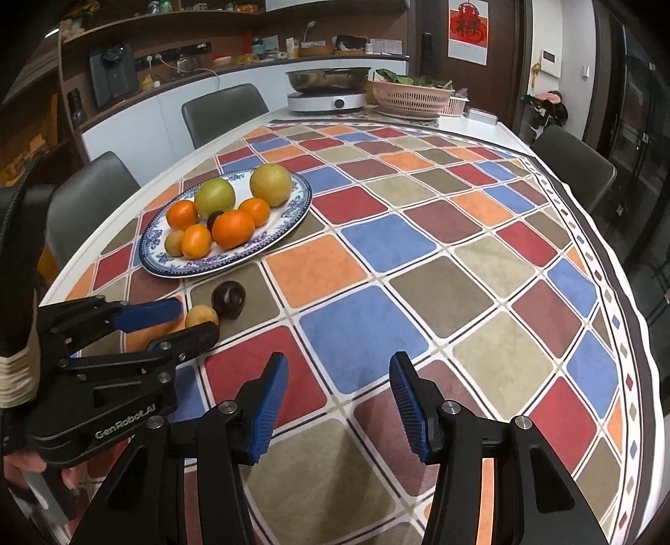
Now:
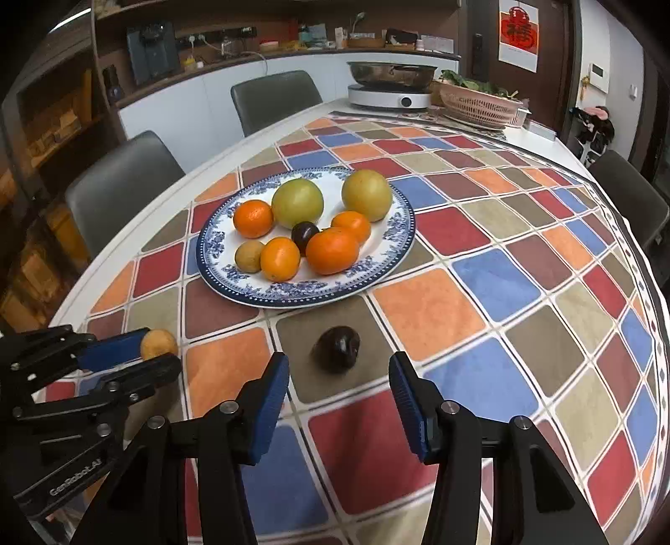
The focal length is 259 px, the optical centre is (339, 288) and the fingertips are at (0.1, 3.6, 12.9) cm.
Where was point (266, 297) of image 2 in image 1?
[183, 270]
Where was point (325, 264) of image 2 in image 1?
[225, 240]
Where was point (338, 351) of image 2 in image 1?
[223, 301]
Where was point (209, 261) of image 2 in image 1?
[147, 252]
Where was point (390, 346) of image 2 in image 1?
[273, 299]
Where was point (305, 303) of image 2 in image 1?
[208, 270]
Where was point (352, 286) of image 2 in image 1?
[245, 254]
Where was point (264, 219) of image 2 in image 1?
[189, 214]
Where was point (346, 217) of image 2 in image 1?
[249, 203]
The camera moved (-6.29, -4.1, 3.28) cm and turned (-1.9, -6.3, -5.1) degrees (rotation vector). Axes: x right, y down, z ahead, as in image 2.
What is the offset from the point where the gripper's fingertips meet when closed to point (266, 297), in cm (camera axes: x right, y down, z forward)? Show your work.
Match in image 1: (183, 270)
Lens distortion: too large to triangulate
Depth ≈ 18.3 cm
Right of the camera = (x - centre x) * depth / focal length = (266 - 339) * 18.3 / 259 = -5.2 cm
Down from the camera = (y - centre y) * depth / focal length = (297 - 288) * 18.3 / 259 = 0.6 cm
From the fingertips = (right, down, depth) - fingertips = (-5.2, 0.6, 18.3) - (0.1, 3.6, 12.9) = (-5.3, -3.0, 5.4) cm
If I closed now, would that point be between the fingertips? no
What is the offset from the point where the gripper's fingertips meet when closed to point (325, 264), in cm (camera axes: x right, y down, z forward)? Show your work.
Match in image 1: (225, 240)
Lens distortion: too large to triangulate
Depth ≈ 18.5 cm
Right of the camera = (x - centre x) * depth / focal length = (325 - 339) * 18.5 / 259 = -1.0 cm
Down from the camera = (y - centre y) * depth / focal length = (264 - 288) * 18.5 / 259 = -1.7 cm
From the fingertips = (right, down, depth) - fingertips = (-1.0, -1.7, 18.5) - (0.1, 3.6, 12.9) = (-1.1, -5.3, 5.6) cm
If I closed now, would that point be between the fingertips? no
